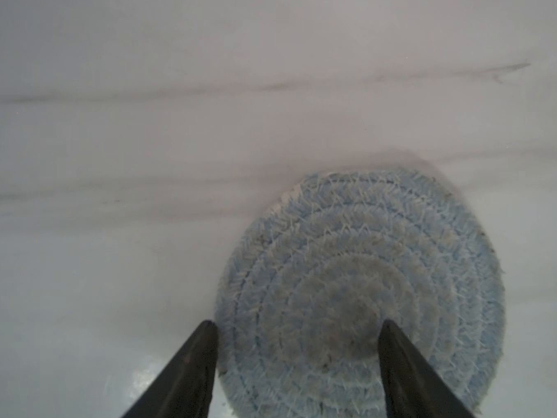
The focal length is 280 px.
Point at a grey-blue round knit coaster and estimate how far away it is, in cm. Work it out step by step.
Position in the image: (366, 250)
Edge pixels: (215, 311), (503, 294)
Apparent size = sqrt((503 - 215)**2 + (311 - 294)**2) = 289 px
Real size ~ 10.7 cm
Distance = focal length * real size / apparent size = 280 * 10.7 / 289 = 10.4 cm
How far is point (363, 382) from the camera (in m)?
0.099
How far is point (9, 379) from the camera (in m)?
0.098
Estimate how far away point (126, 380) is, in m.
0.101
